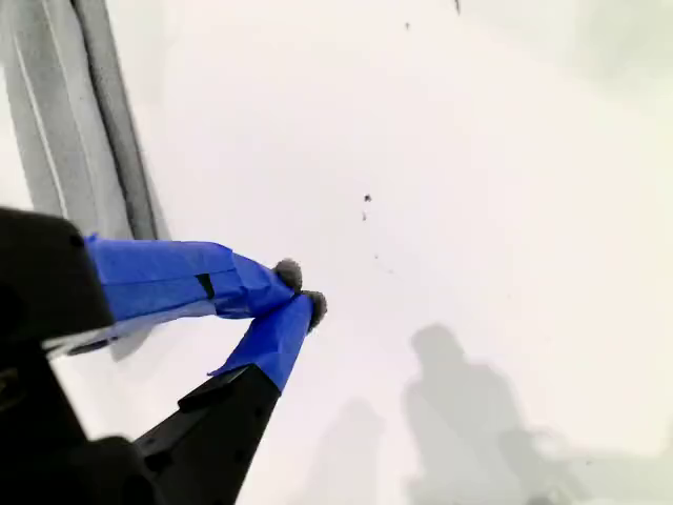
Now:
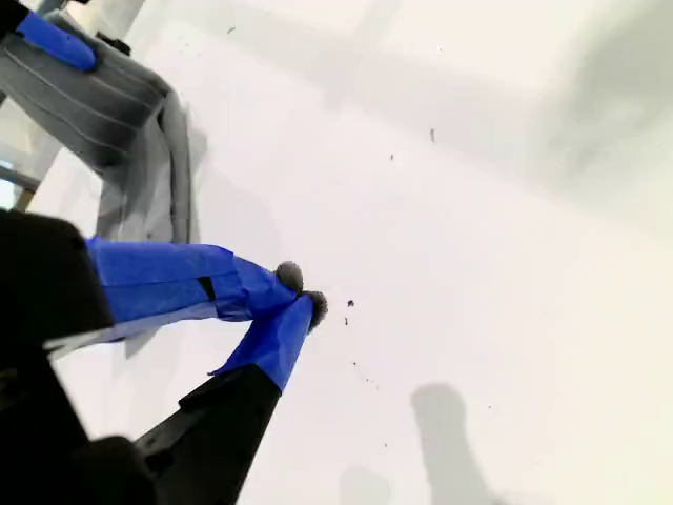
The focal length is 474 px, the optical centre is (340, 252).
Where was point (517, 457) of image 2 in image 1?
[546, 343]
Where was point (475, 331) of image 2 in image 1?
[513, 239]
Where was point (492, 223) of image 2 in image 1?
[534, 133]
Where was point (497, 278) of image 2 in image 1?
[537, 189]
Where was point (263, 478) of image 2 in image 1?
[310, 358]
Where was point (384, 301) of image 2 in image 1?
[421, 208]
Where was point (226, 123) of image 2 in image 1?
out of view
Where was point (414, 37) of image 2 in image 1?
out of view
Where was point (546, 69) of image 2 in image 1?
out of view
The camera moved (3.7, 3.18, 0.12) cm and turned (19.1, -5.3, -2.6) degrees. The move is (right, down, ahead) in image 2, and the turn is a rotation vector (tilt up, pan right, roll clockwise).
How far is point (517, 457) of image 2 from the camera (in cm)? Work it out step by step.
Same point in image 1: (546, 343)
Lens distortion: small
With the camera's turn undone = (546, 343) rotated by (-19.1, 5.3, 2.6) degrees = (626, 548)
Parallax in x = 626 − 517 = 109 px
Pixels from centre = 626 − 340 = 286 px
Depth = (focal length × move right − pixels from centre × move ahead) / parallax = (474 × 3.7 − 286 × 0.12) / 109 = (1753.8 − 34.32) / 109 = 1719.48 / 109 = 15.8 cm
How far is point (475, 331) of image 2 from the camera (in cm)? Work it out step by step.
Same point in image 1: (513, 239)
Lens distortion: small
With the camera's turn undone = (513, 239) rotated by (-19.1, 5.3, 2.6) degrees = (572, 415)
Parallax in x = 572 − 475 = 97 px
Pixels from centre = 572 − 340 = 232 px
Depth = (focal length × move right − pixels from centre × move ahead) / parallax = (474 × 3.7 − 232 × 0.12) / 97 = (1753.8 − 27.84) / 97 = 1725.96 / 97 = 17.8 cm
